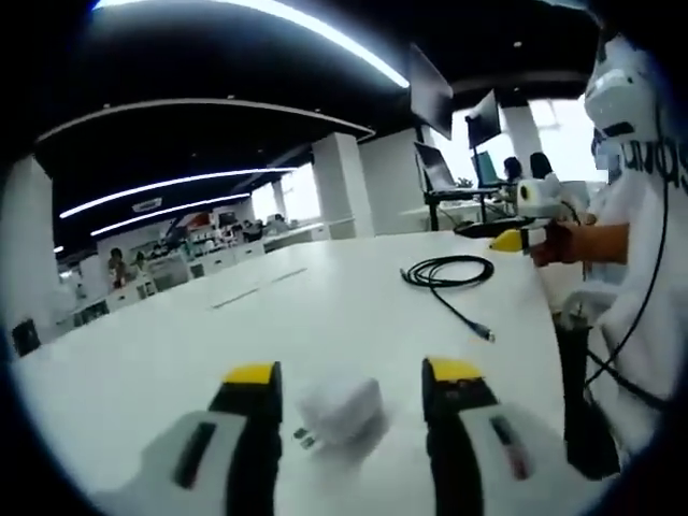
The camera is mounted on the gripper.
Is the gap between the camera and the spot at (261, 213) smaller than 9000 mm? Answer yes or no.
Yes
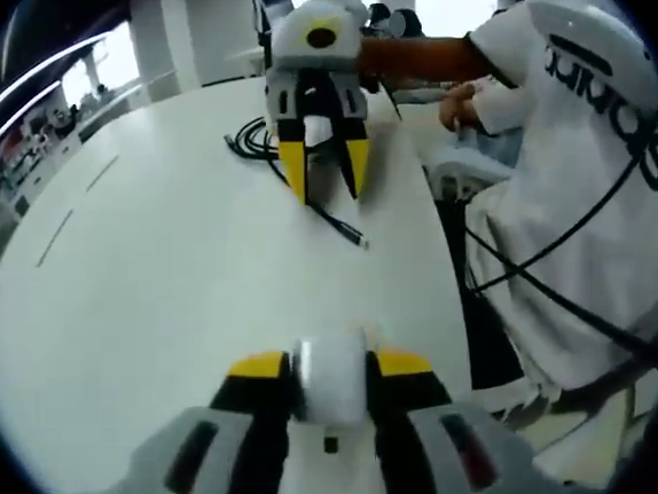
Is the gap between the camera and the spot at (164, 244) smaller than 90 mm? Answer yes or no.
No
